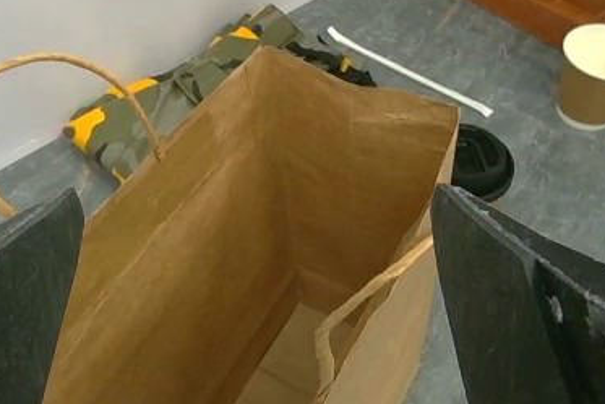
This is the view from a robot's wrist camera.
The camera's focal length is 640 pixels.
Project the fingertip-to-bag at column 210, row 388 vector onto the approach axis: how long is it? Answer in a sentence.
The along-axis distance from the fingertips to the bag at column 210, row 388 works out to 7.1 cm.
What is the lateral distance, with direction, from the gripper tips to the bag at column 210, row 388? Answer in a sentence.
Relative to the jaws, the side-to-side position of the bag at column 210, row 388 is 3.7 cm to the left.
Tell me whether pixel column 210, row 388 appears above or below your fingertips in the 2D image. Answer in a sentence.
Pixel column 210, row 388 appears below the fingertips in the 2D image.
